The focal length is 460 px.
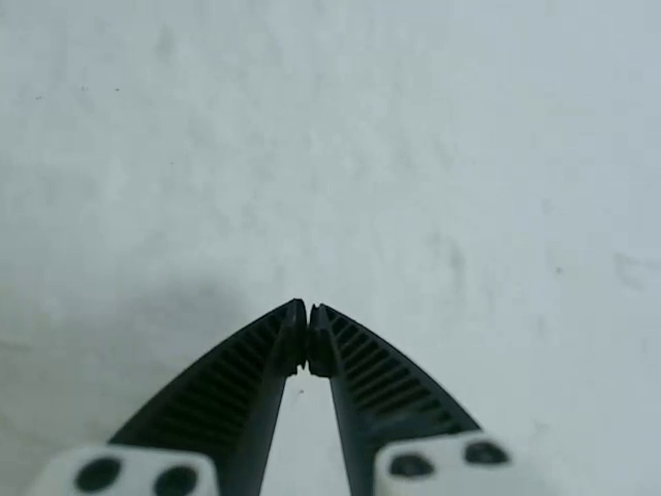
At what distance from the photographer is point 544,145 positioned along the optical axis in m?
0.215

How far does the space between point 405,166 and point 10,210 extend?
5.54 inches

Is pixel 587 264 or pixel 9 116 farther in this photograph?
pixel 587 264

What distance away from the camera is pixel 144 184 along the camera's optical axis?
6.41 inches

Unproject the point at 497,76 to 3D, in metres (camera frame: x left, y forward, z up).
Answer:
(-0.070, 0.215, 0.079)

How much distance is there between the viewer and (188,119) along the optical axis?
17.0 centimetres

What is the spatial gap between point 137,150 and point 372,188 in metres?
0.087

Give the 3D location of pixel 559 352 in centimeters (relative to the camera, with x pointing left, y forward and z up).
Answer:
(-9.2, 20.1, -4.5)

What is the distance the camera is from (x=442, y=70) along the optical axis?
0.206 metres

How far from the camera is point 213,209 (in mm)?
167

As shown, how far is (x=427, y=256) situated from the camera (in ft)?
0.623

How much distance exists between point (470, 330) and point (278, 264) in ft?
0.272

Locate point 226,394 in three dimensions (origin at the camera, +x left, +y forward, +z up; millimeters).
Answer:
(25, 97, -30)

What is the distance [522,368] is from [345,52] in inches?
5.91

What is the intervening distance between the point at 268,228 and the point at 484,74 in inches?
4.88

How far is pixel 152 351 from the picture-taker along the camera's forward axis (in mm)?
153

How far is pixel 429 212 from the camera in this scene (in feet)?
0.630

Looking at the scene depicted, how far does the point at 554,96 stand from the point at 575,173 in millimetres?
38

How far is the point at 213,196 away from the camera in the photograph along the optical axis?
16.7cm
